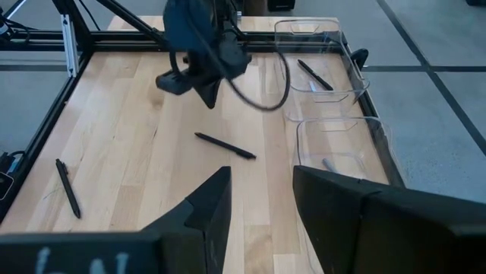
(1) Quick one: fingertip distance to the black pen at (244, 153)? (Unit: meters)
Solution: ~0.405 m.
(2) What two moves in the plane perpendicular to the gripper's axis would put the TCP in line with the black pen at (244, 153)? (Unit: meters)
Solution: Left 0.008 m and down 0.160 m.
